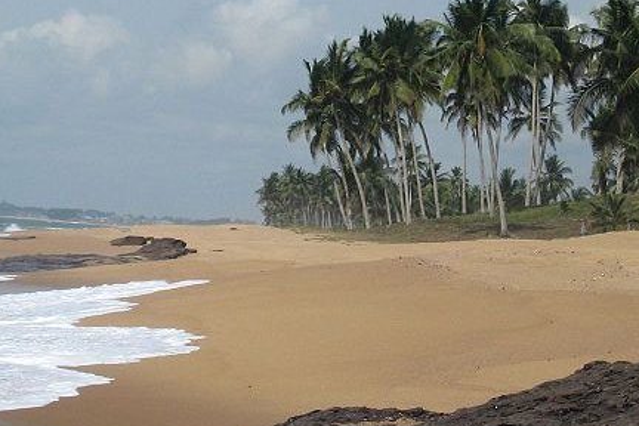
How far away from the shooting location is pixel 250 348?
45.4 feet

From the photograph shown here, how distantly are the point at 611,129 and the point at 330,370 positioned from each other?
1025 inches

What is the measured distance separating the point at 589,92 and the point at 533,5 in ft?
59.3

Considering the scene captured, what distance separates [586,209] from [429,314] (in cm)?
2946

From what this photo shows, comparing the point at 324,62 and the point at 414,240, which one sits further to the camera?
the point at 324,62

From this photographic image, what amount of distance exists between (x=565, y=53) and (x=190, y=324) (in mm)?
38534

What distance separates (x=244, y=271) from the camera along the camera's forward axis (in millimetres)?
28164

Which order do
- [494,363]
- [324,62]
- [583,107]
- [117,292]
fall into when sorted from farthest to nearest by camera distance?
[324,62] → [583,107] → [117,292] → [494,363]

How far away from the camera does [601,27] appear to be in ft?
134

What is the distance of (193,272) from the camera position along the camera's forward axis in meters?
28.9

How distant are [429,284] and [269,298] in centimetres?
290

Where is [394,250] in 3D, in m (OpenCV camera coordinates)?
(2.35, 1.19, 32.33)

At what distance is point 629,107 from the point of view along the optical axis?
33.1 metres

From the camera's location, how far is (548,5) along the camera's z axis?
174 ft

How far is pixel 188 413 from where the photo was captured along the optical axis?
1009 cm

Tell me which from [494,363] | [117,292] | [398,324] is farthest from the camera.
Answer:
[117,292]

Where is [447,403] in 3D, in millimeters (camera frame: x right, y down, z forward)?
(1191, 1777, 9648)

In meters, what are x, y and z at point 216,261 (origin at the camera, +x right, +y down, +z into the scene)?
(-3.41, 1.59, 33.38)

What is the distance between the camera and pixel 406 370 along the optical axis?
1158 centimetres

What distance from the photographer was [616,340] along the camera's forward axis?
40.6ft

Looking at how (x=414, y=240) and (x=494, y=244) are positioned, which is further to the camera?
(x=414, y=240)

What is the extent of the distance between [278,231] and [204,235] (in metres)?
10.0

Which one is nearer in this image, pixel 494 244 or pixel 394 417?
pixel 394 417
